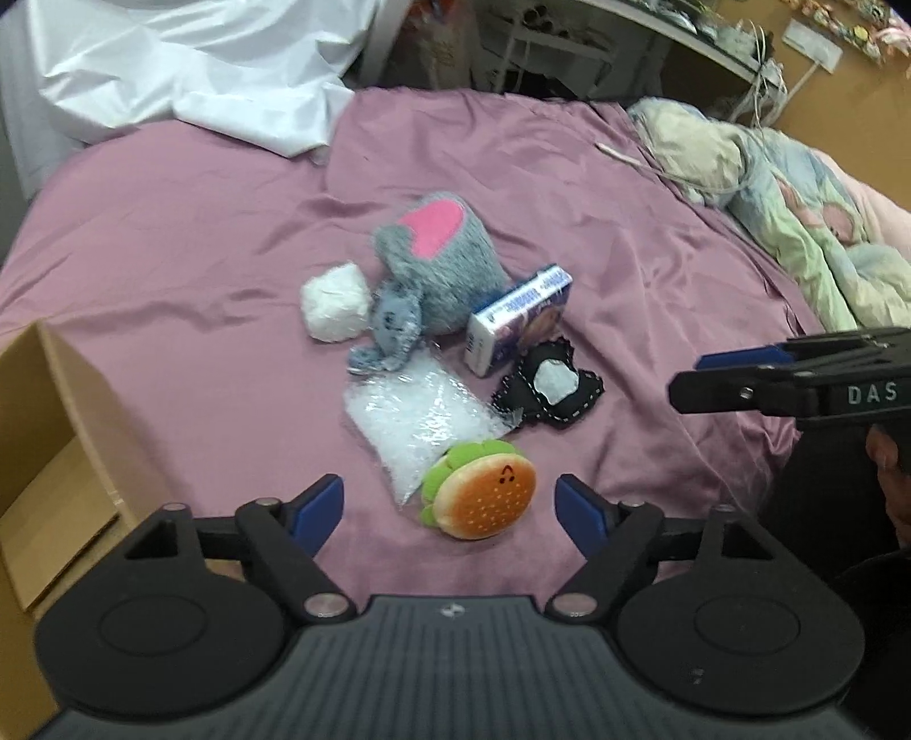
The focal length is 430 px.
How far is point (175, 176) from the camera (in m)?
0.330
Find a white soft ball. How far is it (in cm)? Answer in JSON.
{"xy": [336, 296], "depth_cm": 24.9}
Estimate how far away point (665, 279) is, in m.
0.369
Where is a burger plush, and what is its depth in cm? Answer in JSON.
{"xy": [479, 489], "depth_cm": 19.0}
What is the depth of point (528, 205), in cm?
37.0
